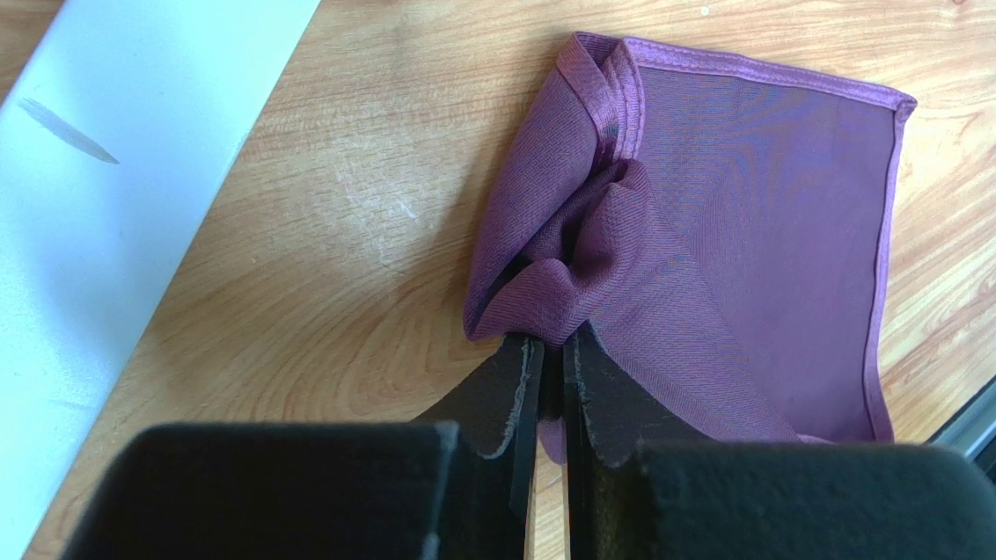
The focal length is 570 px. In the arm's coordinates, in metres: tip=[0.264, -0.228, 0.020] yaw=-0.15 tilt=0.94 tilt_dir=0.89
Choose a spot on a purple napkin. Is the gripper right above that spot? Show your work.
Purple napkin: at (686, 224)
Spot straight below the gripper: (526, 312)
Error right in the image ≈ 0.062 m
Error up in the image ≈ 0.023 m
Image right, in the arm's axes = (cos(yaw), sin(yaw)) = (cos(-0.15), sin(-0.15)) = (0.989, -0.149)
Image up, in the arm's axes = (-sin(yaw), cos(yaw)) = (0.149, 0.989)
Move = error right · image right + error up · image up = 0.062 · (0.989, -0.149) + 0.023 · (0.149, 0.989) = (0.065, 0.014) m
Target = tip + move = (0.264, -0.228) + (0.065, 0.014) = (0.329, -0.214) m
Distance to move = √(0.065² + 0.014²) = 0.066 m
Lined up (within 0.02 m)? 0.066 ≥ 0.02, so no
